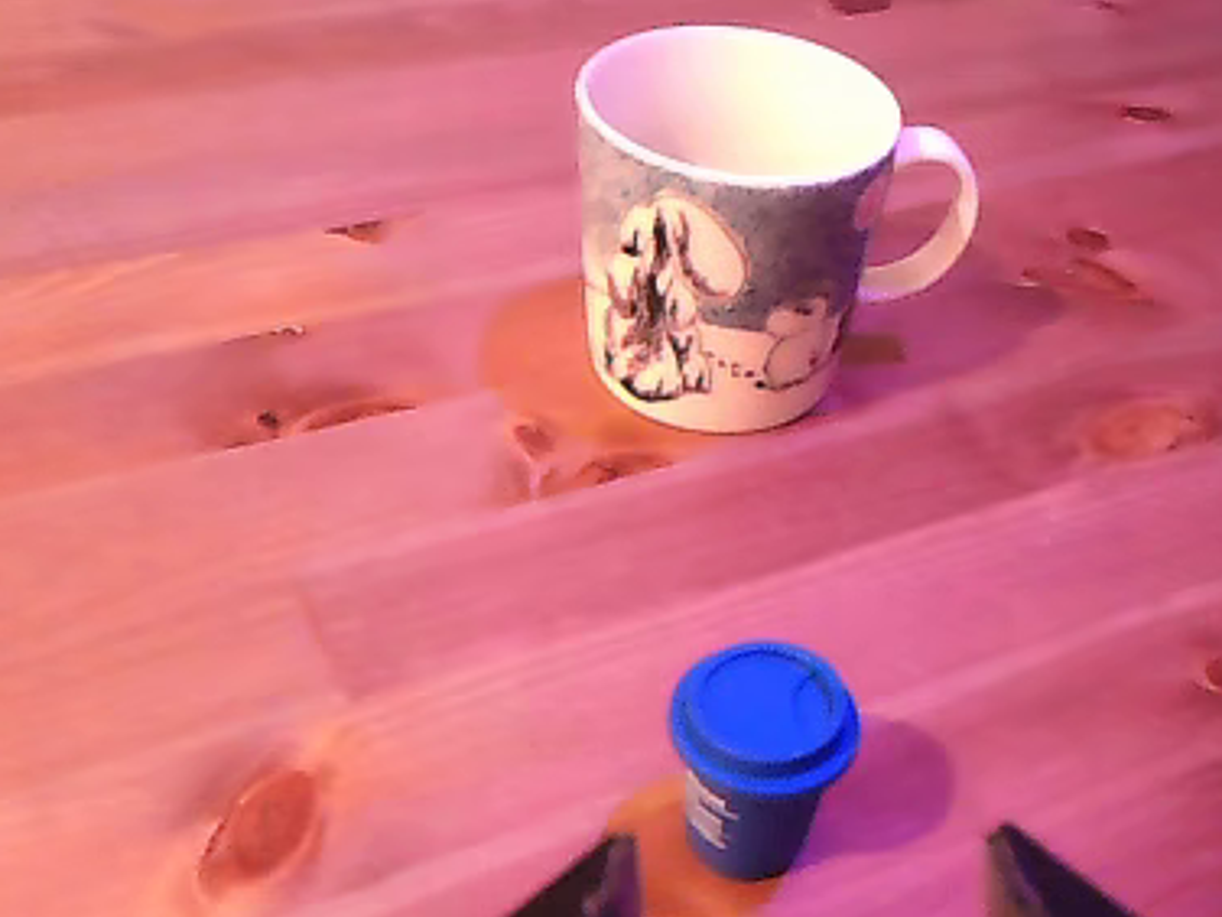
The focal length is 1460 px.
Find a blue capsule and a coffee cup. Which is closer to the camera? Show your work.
Blue capsule: pixel (762, 759), depth ≈ 26.8 cm
Coffee cup: pixel (732, 232), depth ≈ 35.4 cm
Compare the depths: 26.8 < 35.4
Answer: blue capsule
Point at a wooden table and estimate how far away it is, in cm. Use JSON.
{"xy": [92, 570], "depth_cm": 34.1}
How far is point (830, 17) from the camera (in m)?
0.61
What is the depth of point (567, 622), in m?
0.35
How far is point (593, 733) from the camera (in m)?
0.32
